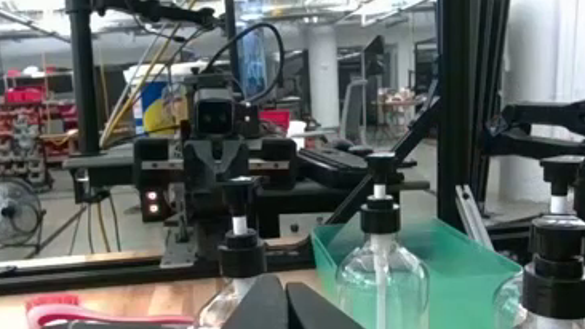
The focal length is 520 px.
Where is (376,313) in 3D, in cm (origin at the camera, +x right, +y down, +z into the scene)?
(6.3, 11.4, 39.4)

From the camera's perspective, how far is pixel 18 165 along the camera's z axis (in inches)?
160.30

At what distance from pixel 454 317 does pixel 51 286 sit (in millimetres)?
614

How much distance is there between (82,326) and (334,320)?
508mm

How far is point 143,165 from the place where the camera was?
59.4 cm

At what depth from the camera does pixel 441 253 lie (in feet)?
2.438

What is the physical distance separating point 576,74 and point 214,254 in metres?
3.361

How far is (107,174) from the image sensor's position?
105.7cm

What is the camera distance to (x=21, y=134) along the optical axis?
13.251ft

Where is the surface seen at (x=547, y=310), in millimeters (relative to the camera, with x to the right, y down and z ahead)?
(124, 72, 259)

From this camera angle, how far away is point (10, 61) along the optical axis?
172.26 inches

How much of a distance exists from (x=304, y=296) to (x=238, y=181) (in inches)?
10.34

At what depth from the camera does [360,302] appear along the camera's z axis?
40.2cm

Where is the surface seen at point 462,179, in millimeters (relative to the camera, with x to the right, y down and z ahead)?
(255, 25, 814)

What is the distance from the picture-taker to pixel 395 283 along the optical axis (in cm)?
39.0

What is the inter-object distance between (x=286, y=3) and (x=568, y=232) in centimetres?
427.5

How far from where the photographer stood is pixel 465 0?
75.6 centimetres
